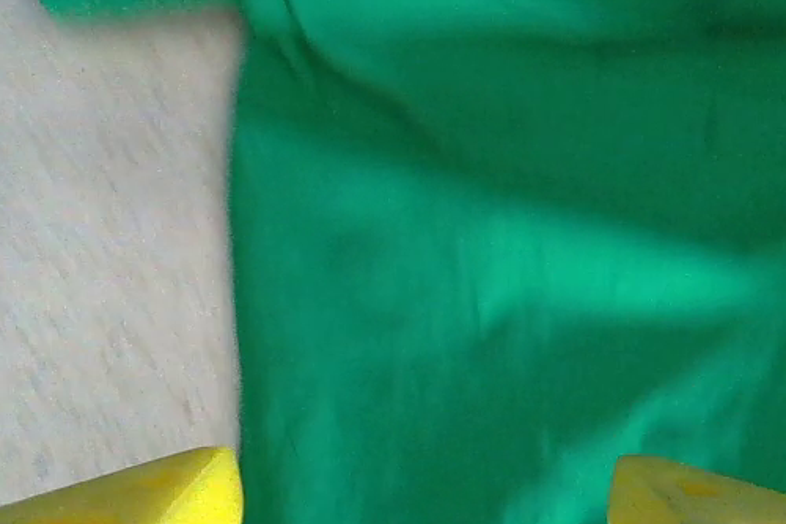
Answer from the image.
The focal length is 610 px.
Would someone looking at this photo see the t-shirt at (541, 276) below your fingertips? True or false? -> false
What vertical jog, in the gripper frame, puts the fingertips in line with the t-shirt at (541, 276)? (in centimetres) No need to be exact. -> 6 down
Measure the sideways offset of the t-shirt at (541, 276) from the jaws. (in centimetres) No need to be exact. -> 5 right
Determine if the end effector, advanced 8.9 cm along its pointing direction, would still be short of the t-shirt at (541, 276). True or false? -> true
